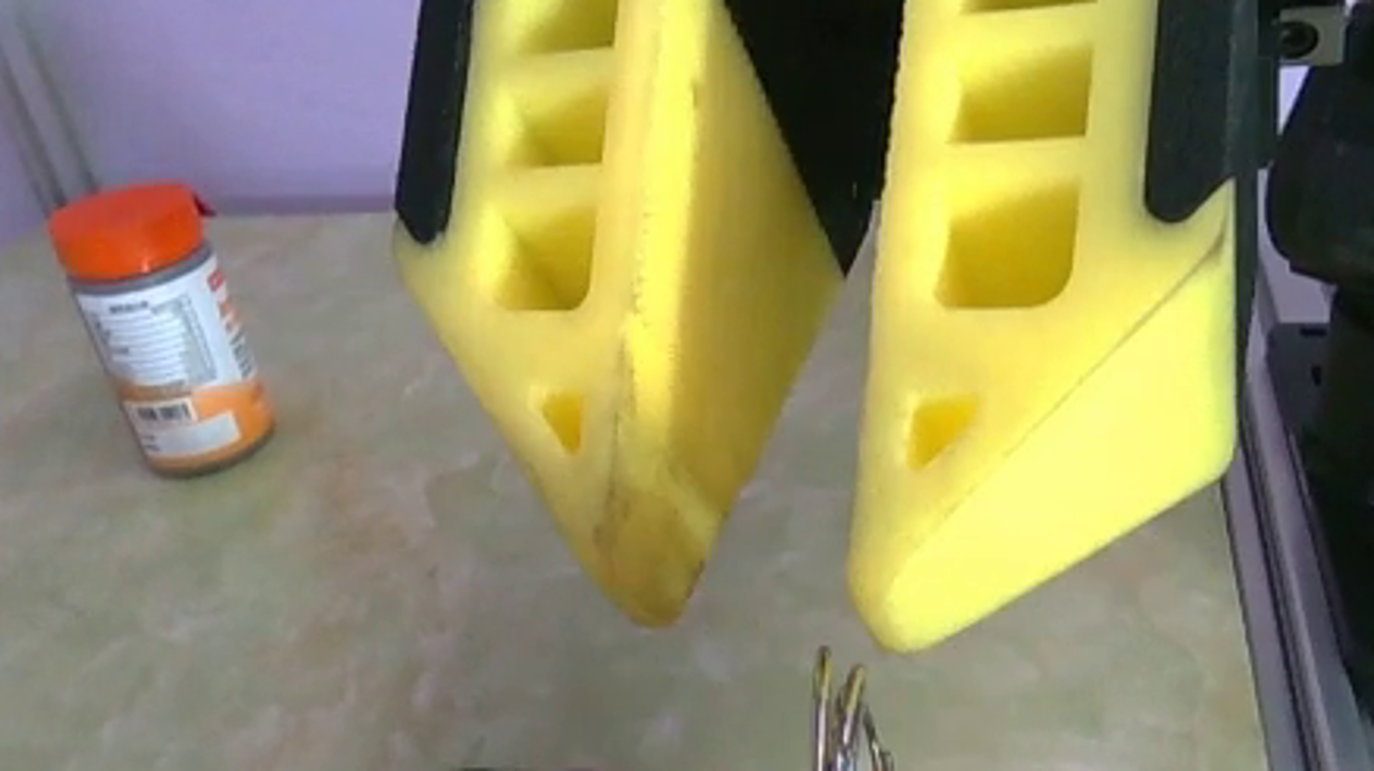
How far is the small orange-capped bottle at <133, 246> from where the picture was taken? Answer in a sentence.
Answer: The small orange-capped bottle at <133, 246> sits 45.4 centimetres from the camera.
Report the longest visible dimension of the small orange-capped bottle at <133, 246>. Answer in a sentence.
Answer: The estimated length of the small orange-capped bottle at <133, 246> is 11.3 centimetres.
